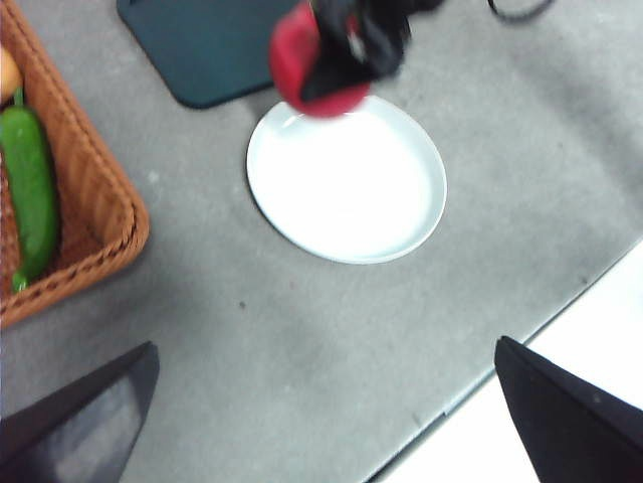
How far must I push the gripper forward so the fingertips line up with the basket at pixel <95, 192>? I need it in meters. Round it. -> 0.21m.
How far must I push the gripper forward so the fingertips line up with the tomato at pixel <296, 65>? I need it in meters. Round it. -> 0.23m.
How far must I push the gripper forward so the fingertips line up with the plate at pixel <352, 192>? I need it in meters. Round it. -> 0.31m.
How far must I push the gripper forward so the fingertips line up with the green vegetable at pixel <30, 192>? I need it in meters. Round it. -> 0.21m.
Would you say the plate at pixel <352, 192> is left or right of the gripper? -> Right.
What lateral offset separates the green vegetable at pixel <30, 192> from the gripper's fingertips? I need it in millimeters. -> 214mm to the left.
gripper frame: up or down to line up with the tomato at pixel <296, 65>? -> Up.
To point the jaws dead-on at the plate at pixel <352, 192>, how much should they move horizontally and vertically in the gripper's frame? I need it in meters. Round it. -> 0.02m to the right, 0.03m down.
